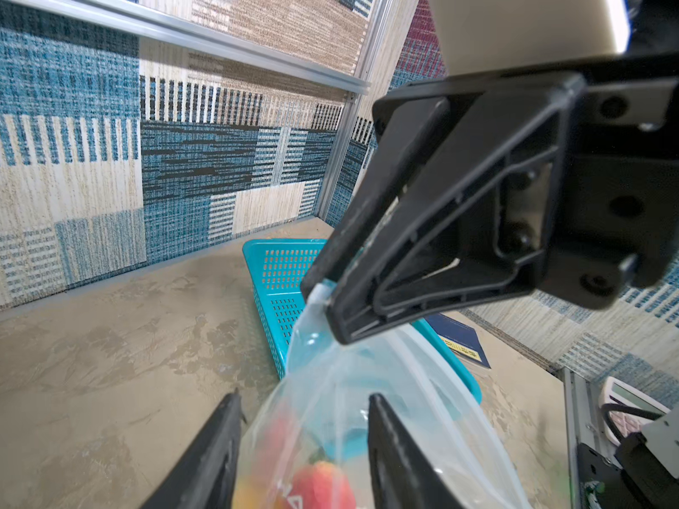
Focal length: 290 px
> By what amount is the point at 501,329 deeper than the point at 405,316 in mm? Leave out the unit.
674
